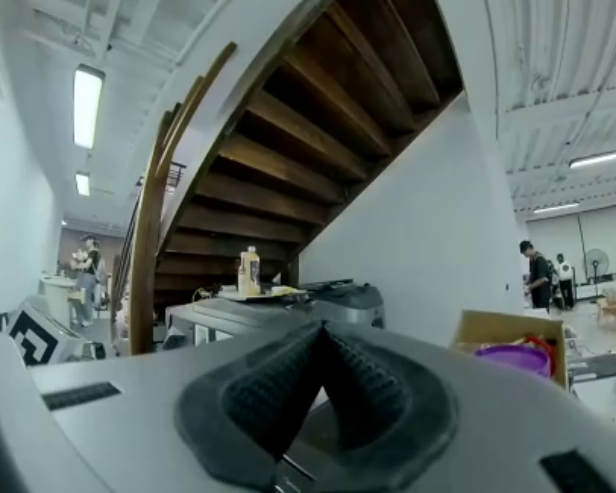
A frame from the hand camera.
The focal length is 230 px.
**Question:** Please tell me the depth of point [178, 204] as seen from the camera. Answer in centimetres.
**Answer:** approximately 125.8 cm

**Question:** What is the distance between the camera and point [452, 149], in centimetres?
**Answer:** approximately 143.1 cm

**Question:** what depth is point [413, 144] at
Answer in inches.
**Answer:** approximately 63.4 in

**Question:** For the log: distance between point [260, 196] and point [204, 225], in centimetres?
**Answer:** approximately 44.1 cm

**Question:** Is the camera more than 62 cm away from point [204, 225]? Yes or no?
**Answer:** yes

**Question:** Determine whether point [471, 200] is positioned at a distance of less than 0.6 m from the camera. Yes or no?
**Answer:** no

